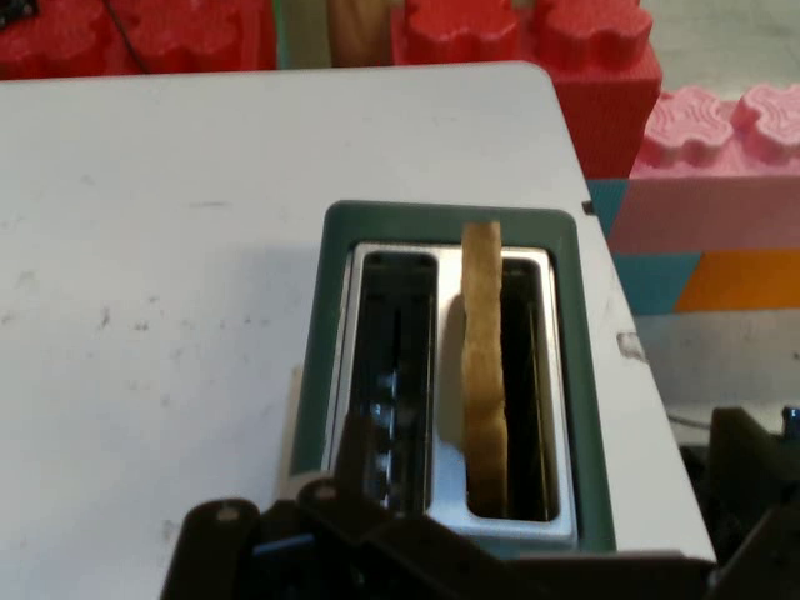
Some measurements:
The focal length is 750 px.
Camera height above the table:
0.44 meters.
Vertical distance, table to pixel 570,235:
0.16 meters.
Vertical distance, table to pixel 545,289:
0.16 meters.
